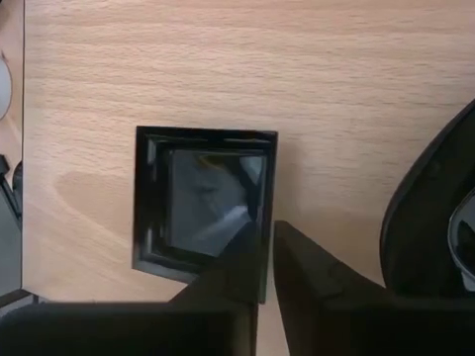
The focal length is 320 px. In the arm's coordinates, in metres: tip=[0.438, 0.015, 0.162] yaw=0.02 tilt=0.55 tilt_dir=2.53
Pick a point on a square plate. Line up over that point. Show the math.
Square plate: pixel (205, 210)
Where the gripper would land: (286, 225)
Gap right in the image ≈ -0.029 m
Gap up in the image ≈ 0.006 m
Image right, in the arm's axes = (cos(yaw), sin(yaw)) = (cos(0.02), sin(0.02)) = (1.000, 0.020)
Image up, in the arm's axes = (-sin(yaw), cos(yaw)) = (-0.020, 1.000)
Move = gap right × image right + gap up × image up = -0.029 × (1.000, 0.020) + 0.006 × (-0.020, 1.000) = (-0.029, 0.005) m
Goal = tip + move = (0.438, 0.015) + (-0.029, 0.005) = (0.409, 0.020) m
Length of the move = √((-0.029)² + 0.005²) = 0.029 m
Lined up already (within 0.02 m)? 0.029 ≥ 0.02, so no
